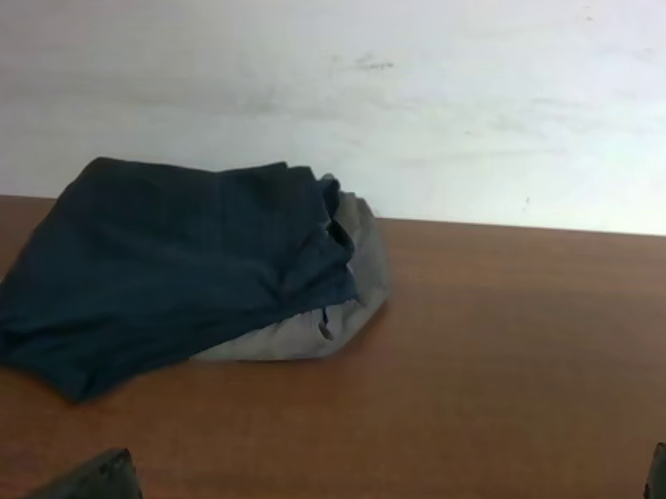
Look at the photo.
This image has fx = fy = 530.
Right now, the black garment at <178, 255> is 34.5 centimeters from the gripper tips.
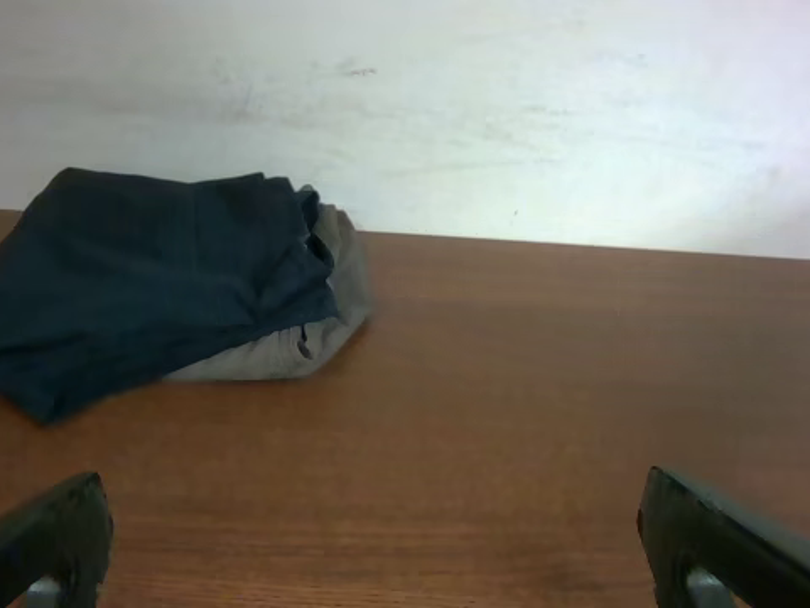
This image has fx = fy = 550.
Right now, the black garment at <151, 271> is 34.4 centimeters from the gripper tips.
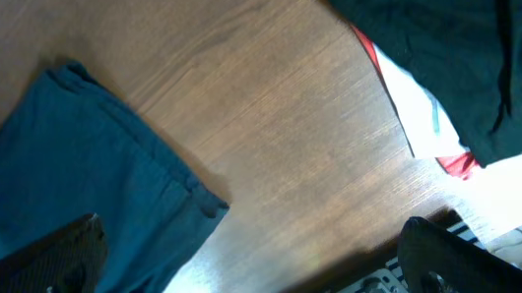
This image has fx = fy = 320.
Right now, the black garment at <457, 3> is 30.3 centimeters from the gripper tips.
